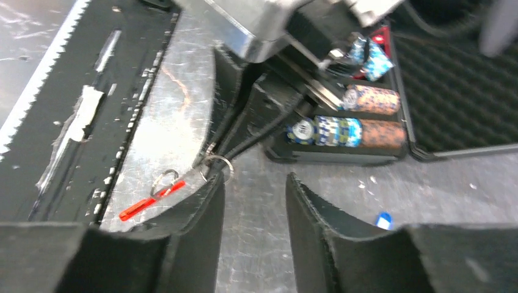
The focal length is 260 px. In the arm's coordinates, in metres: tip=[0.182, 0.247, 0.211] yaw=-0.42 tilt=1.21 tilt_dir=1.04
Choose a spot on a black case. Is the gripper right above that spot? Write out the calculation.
Black case: pixel (455, 85)
Where the gripper would land: (212, 207)
Gap right in the picture ~ 0.339 m
Gap up in the picture ~ 0.175 m
Picture right, in the arm's axes = (cos(yaw), sin(yaw)) = (cos(-0.42), sin(-0.42)) = (0.913, -0.408)
Picture up, in the arm's axes = (-sin(yaw), cos(yaw)) = (0.408, 0.913)
Move = gap right * picture right + gap up * picture up = 0.339 * (0.913, -0.408) + 0.175 * (0.408, 0.913) = (0.381, 0.021) m
New position = tip + move = (0.182, 0.247) + (0.381, 0.021) = (0.563, 0.268) m
Length of the move = sqrt(0.381**2 + 0.021**2) = 0.382 m
Lined up (within 0.02 m)? 0.382 >= 0.02, so no
